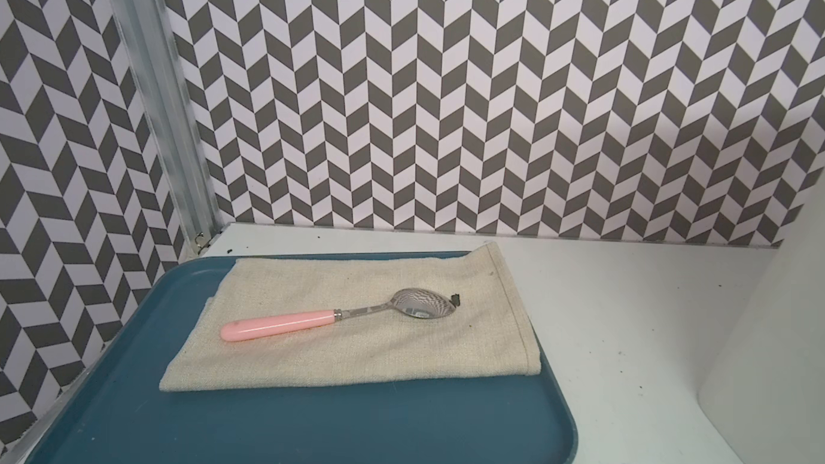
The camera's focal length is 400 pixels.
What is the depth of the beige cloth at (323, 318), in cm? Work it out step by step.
True span: about 26.5 cm
Edges: (195, 326), (524, 308)
Span in pixels = sqrt((524 - 195)^2 + (326 - 308)^2) = 329 px
Depth = focal length * true span / span in pixels = 400 * 26.5 / 329 = 32.2 cm
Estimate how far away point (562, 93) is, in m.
0.432
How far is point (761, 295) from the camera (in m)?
0.226
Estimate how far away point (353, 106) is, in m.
0.449
